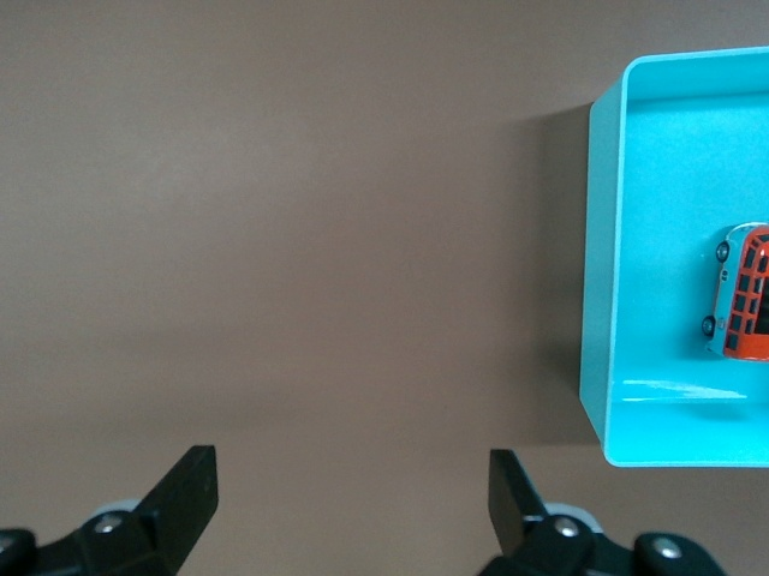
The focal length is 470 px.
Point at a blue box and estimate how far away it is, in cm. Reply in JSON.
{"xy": [679, 131], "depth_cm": 42.3}
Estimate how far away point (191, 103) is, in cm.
45.9
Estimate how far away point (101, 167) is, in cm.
48.0
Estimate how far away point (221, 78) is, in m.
0.452
